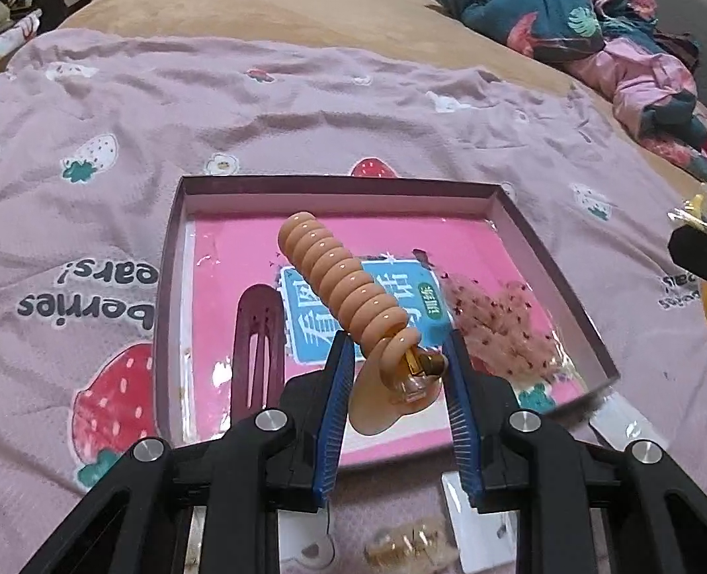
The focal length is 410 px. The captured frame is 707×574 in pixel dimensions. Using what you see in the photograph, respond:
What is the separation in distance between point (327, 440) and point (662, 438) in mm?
320

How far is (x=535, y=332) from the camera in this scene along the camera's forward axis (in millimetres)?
281

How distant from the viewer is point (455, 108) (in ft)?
1.751

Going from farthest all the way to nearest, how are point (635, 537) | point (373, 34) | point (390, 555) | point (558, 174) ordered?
point (373, 34) > point (558, 174) > point (390, 555) > point (635, 537)

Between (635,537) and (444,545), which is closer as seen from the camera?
(635,537)

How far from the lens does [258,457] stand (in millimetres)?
71

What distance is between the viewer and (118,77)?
430mm

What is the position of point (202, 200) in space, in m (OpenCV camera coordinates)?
(-0.126, -0.069, 0.315)

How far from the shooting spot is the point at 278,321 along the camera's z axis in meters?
0.263

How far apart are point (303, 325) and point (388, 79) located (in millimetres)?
441

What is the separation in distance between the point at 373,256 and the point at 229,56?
423 millimetres

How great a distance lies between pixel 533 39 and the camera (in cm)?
95.0

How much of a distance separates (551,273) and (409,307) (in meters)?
0.134

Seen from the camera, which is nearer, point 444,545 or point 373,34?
point 444,545

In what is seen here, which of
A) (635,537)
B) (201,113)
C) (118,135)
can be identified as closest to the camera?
(635,537)

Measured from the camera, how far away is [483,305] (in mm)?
283

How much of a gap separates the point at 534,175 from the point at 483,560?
419 millimetres

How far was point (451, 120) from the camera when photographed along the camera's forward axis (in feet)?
1.612

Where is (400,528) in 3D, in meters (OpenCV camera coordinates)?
(0.023, 0.138, 0.202)

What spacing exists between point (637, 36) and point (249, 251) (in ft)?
4.019

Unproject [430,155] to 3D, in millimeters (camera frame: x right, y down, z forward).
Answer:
(86, -148, 436)

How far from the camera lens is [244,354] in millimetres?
250

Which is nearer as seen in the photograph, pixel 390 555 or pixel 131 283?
pixel 390 555
